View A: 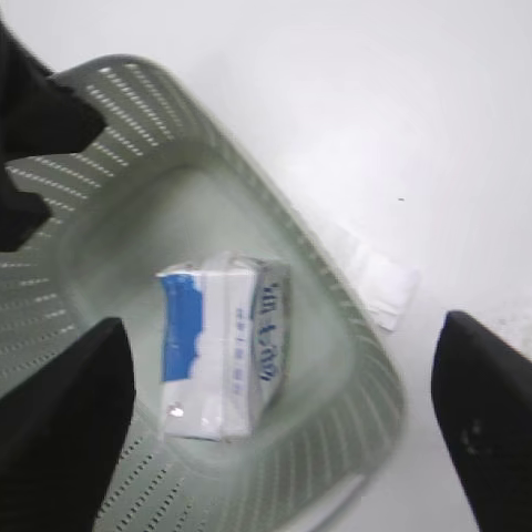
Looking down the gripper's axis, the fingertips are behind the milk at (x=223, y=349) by 11 cm.
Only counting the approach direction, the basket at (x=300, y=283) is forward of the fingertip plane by 20 cm.
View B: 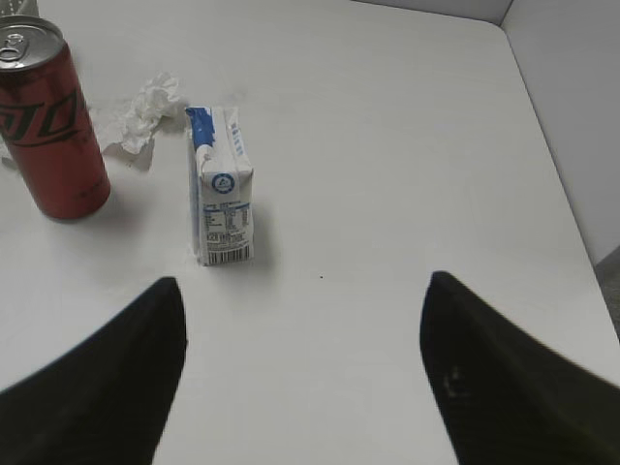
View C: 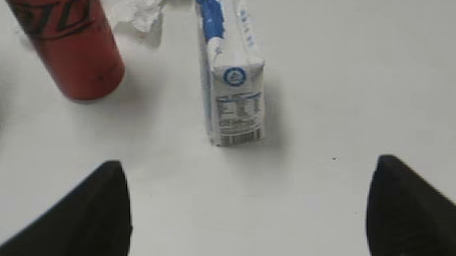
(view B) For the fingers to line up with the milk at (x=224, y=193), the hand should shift 5 cm left.
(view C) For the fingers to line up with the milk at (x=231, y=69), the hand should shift 1 cm left.
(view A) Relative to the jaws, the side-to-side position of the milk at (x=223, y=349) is 3 cm left.
